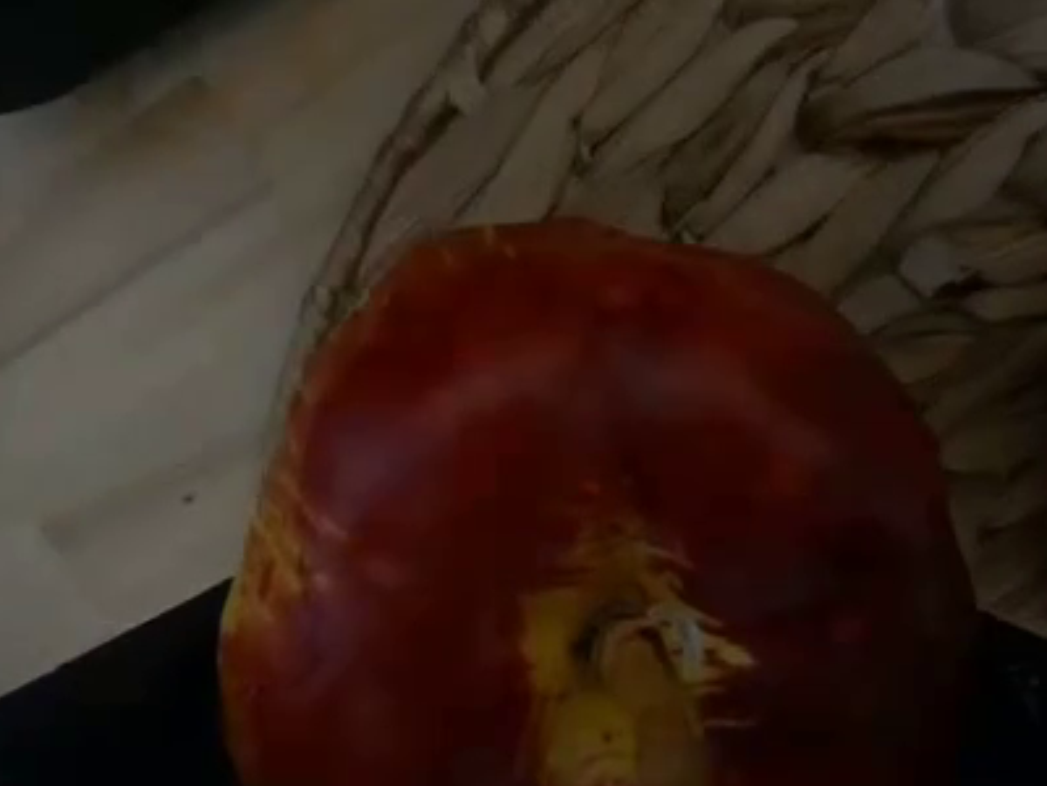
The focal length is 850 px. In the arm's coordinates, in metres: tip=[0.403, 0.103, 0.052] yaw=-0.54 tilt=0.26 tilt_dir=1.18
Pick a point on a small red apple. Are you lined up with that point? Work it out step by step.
Small red apple: at (598, 582)
Where the gripper would land: (579, 619)
Offset right in the image ≈ 0.000 m
Offset up in the image ≈ 0.014 m
Image right, in the arm's axes = (cos(yaw), sin(yaw)) = (cos(-0.54), sin(-0.54)) = (0.858, -0.514)
Image up, in the arm's axes = (-sin(yaw), cos(yaw)) = (0.514, 0.858)
Move = offset right · image right + offset up · image up = 0.000 · (0.858, -0.514) + 0.014 · (0.514, 0.858) = (0.007, 0.012) m
New position = tip + move = (0.403, 0.103) + (0.007, 0.012) = (0.410, 0.115) m
Distance to move = √(0.007² + 0.012²) = 0.014 m
Lined up (within 0.02 m)? 0.014 < 0.02, so yes
